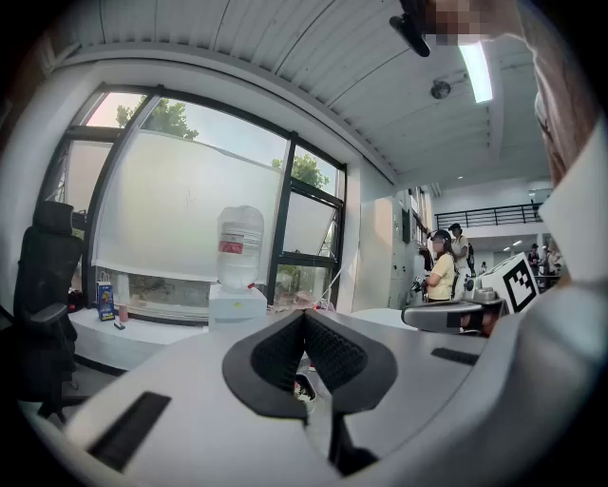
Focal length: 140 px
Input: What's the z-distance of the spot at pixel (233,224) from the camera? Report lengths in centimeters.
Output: 69.1 centimeters
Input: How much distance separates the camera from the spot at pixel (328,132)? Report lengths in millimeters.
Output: 1510 millimeters
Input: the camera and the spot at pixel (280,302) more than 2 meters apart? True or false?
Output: False
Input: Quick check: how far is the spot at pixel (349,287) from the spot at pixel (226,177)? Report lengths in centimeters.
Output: 180.8 centimeters
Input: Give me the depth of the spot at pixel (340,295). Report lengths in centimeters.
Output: 176.9 centimeters
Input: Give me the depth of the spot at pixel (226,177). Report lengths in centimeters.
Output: 117.3 centimeters
